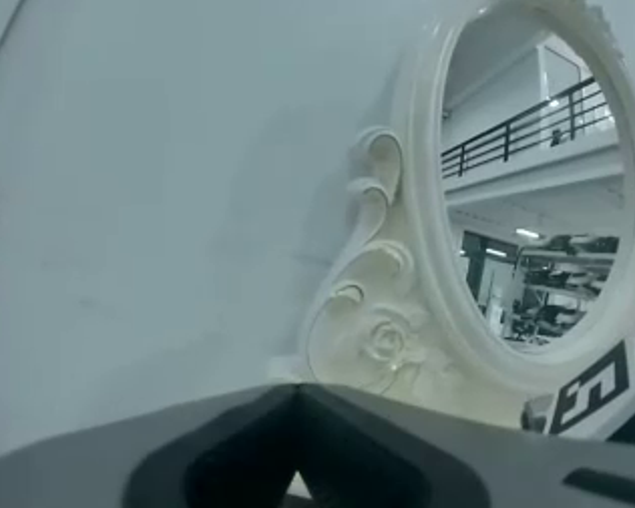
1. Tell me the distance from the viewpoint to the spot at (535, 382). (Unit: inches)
13.7 in
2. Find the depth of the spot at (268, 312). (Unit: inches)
14.7 in
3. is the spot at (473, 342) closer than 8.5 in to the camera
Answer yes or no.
No
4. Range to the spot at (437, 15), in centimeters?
32.0 cm
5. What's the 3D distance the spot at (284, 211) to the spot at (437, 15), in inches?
13.1 in
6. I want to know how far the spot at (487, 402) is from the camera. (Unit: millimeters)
353 mm
